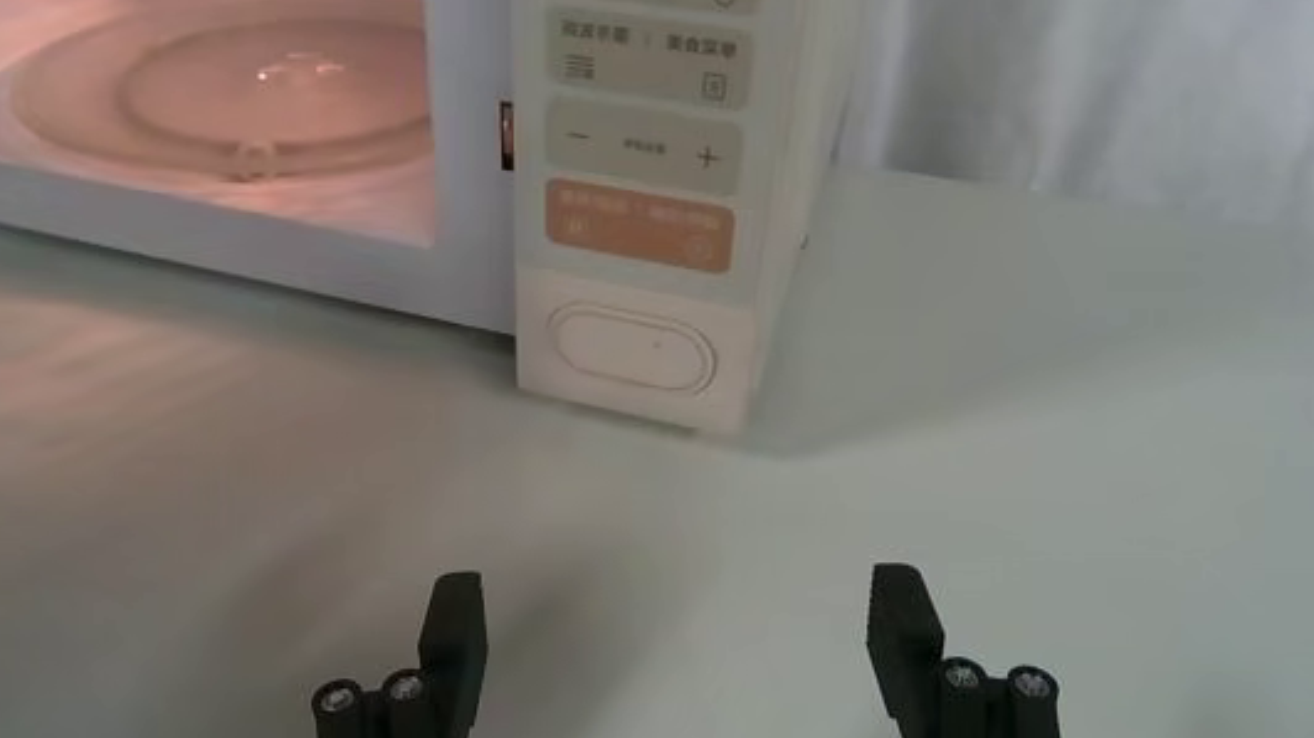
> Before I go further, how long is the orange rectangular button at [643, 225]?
2.3 in.
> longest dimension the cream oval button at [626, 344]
2.2 in.
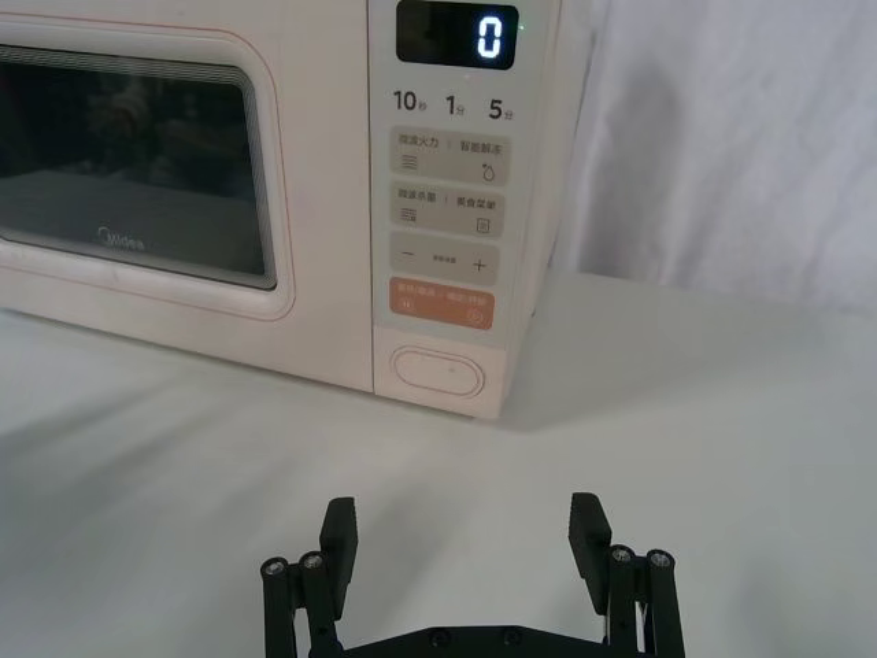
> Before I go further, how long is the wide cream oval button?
2.2 in.
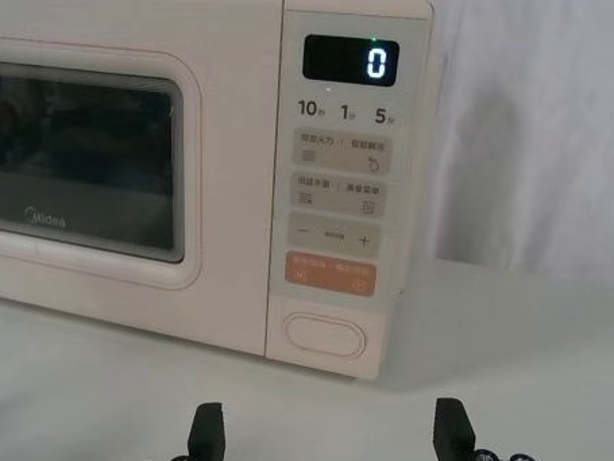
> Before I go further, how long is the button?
2.2 in.
